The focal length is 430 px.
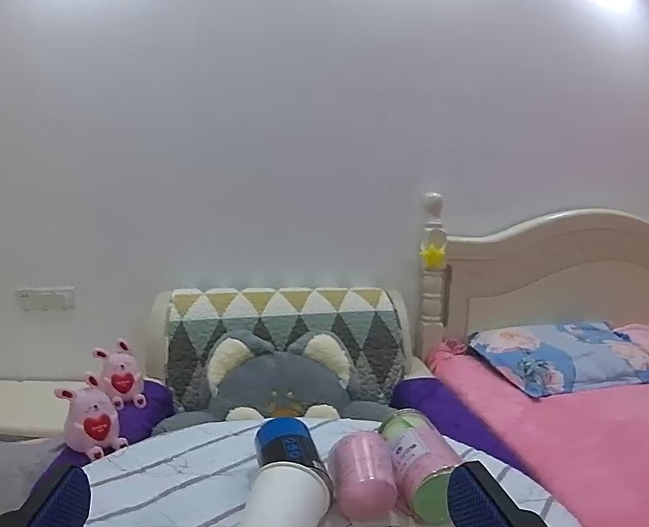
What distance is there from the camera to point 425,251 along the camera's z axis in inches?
52.67

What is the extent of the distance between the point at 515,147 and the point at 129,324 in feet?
4.764

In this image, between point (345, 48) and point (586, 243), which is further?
point (586, 243)

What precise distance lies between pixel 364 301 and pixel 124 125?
93.5cm

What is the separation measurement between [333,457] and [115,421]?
53.6 cm

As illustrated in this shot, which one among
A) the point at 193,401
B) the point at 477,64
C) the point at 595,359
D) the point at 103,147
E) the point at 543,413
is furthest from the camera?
the point at 477,64

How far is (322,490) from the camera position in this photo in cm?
33.8

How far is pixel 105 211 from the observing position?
4.141ft

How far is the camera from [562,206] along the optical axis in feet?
4.725

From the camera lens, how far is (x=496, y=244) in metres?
1.383

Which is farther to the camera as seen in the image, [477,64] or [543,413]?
[477,64]

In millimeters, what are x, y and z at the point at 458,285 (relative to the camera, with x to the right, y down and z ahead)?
(445, 62, 1395)

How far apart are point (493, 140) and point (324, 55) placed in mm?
622

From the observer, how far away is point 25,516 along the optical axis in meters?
0.063

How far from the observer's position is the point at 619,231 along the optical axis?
1.442 meters

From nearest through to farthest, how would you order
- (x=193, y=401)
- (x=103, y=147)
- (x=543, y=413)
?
(x=543, y=413), (x=193, y=401), (x=103, y=147)

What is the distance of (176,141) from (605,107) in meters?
1.641

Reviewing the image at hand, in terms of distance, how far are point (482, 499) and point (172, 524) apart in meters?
0.353

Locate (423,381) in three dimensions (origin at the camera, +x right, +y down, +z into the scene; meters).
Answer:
(0.275, 0.311, 1.124)

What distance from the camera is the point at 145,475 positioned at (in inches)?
16.02

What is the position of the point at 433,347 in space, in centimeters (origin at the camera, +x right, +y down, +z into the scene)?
(36.1, 26.3, 136.9)

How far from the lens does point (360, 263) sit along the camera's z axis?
1375 millimetres

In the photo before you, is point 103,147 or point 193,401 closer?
point 193,401
